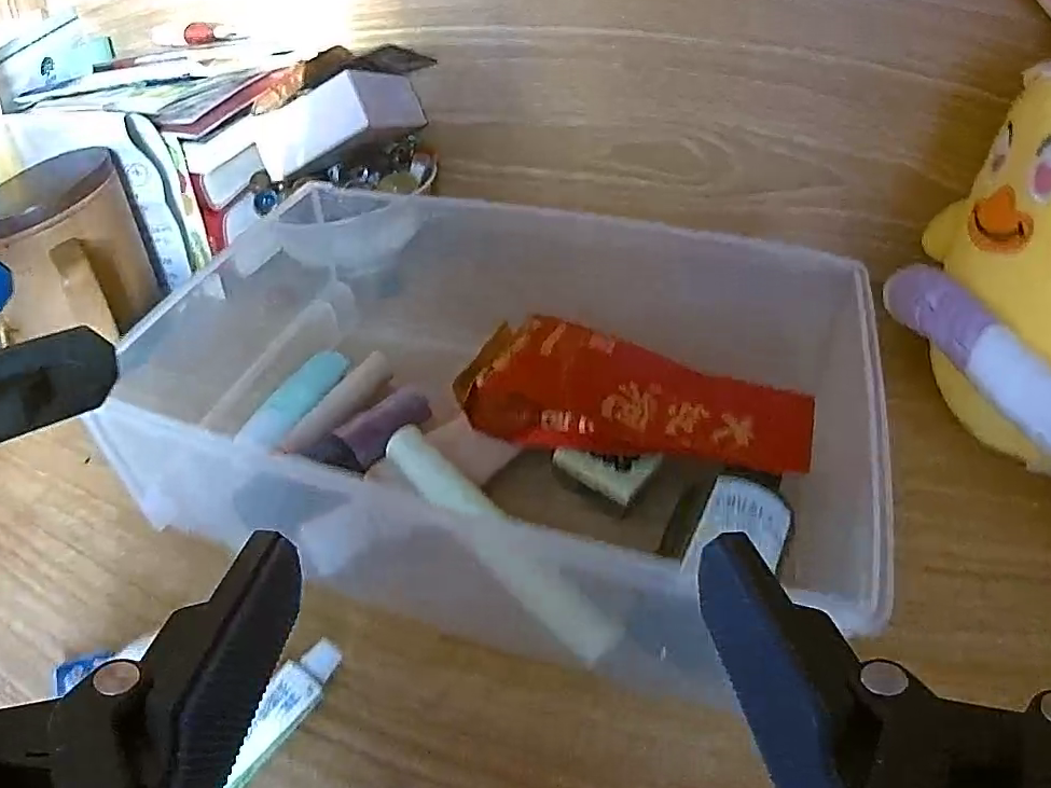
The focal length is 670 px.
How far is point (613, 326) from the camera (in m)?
0.292
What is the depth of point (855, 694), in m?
0.066
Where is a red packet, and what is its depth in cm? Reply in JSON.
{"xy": [638, 404], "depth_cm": 24.1}
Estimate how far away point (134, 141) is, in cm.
29.6
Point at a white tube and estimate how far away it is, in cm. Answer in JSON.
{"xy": [282, 701], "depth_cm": 18.1}
